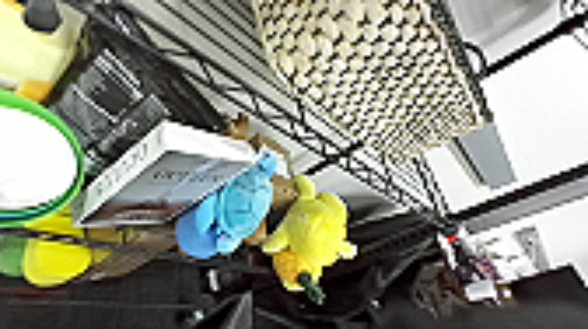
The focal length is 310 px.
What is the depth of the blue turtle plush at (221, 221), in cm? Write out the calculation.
Real size: about 22.4 cm
Endpoints: (184, 251), (272, 182)
Apparent size = sqrt((272 - 184)^2 + (251 - 182)^2) = 112 px
Distance from the camera = focal length * real size / apparent size = 310 * 22.4 / 112 = 62.0 cm
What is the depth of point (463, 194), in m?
1.604
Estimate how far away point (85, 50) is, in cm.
48.5
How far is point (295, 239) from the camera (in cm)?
79.5
